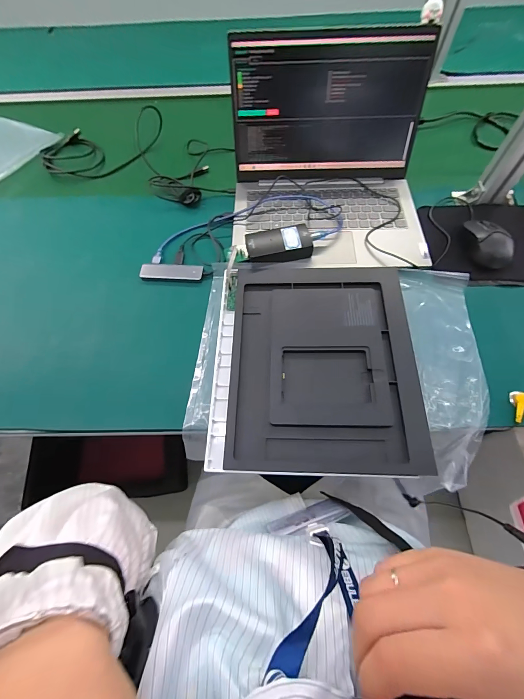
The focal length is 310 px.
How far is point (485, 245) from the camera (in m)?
0.48
